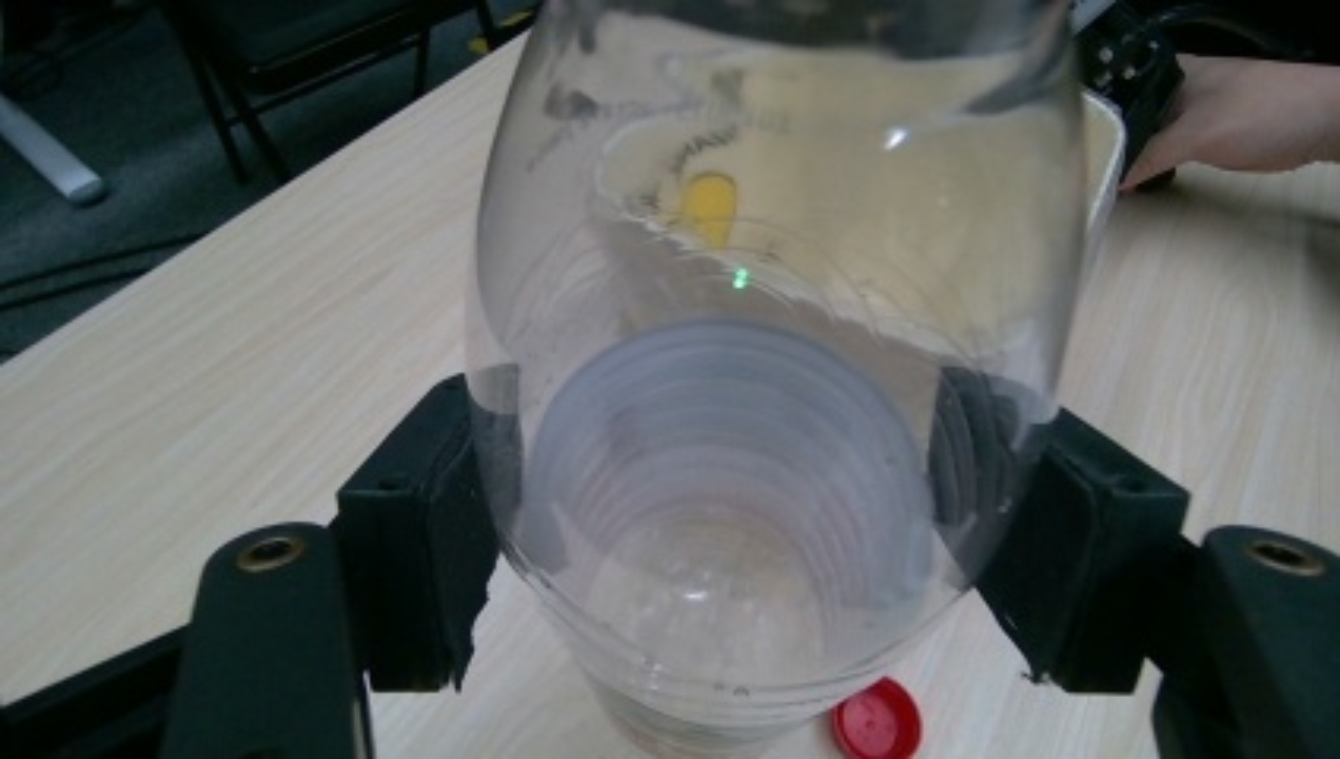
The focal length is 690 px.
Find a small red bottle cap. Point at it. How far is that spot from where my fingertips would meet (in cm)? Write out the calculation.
Where the fingertips would meet: pixel (728, 425), depth ≈ 11.4 cm
Small red bottle cap: pixel (877, 719), depth ≈ 26.6 cm
Forward = object depth - fingertip depth = 26.6 - 11.4 = 15.2 cm
Right of the fingertips ≈ 7.1 cm
Down from the fingertips ≈ 12.5 cm
Distance = sqrt(forward^2 + right^2 + down^2) = sqrt(15.2^2 + 7.1^2 + 12.5^2) = 20.9 cm
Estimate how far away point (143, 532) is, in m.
0.308
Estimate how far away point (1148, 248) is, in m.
0.421
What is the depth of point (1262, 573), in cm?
6.2
